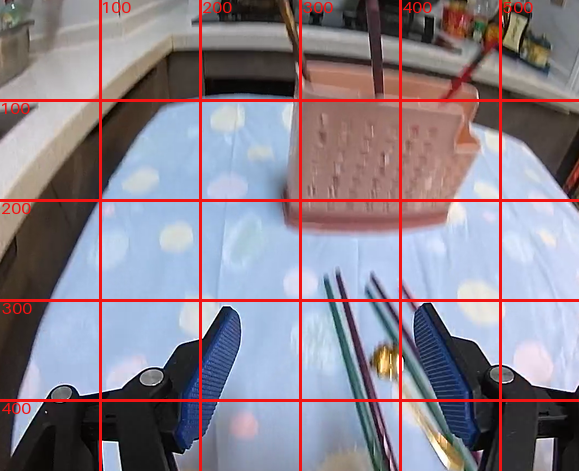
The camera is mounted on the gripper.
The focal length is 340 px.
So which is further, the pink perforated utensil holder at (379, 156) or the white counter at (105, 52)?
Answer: The white counter.
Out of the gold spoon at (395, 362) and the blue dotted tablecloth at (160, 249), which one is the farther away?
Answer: The blue dotted tablecloth.
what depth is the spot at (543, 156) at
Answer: About 35.3 inches.
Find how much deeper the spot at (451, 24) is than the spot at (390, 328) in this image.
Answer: About 27.3 inches.
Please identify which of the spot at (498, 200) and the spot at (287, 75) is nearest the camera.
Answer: The spot at (498, 200).
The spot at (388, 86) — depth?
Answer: About 11.0 inches.
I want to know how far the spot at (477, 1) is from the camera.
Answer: About 37.8 inches.
